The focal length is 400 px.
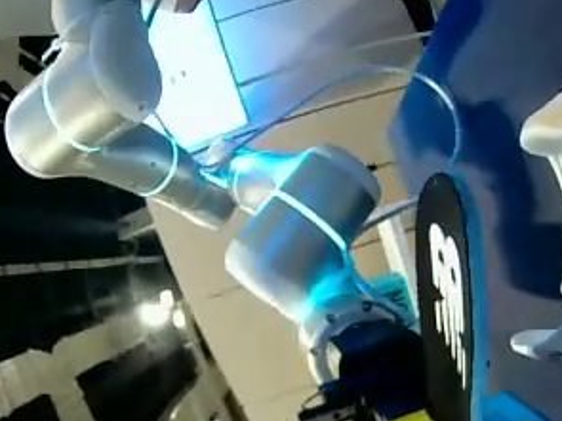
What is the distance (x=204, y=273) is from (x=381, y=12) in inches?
75.14

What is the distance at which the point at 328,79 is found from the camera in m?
2.183

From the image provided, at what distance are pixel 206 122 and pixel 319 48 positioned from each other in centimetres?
81.3

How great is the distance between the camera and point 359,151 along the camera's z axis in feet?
7.132

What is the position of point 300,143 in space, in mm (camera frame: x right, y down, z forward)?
(95, -365, 2191)

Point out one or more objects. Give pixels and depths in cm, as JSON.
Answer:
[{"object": "insole", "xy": [448, 347], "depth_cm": 13.6}]

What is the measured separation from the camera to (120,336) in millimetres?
5655

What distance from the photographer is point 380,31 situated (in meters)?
2.257

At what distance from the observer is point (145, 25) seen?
1.354 feet

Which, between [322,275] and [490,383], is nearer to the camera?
[322,275]

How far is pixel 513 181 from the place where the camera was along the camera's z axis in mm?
443

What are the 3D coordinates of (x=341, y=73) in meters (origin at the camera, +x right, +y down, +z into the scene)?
(0.310, -0.783, 2.181)

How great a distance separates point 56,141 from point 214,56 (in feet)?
5.200

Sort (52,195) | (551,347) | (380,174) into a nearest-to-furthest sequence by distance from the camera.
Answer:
(551,347)
(380,174)
(52,195)

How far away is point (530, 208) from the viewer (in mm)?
415

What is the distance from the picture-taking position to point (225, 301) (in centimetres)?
233.4

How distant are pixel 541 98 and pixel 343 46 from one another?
6.927ft

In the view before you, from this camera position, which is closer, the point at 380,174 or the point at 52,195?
the point at 380,174
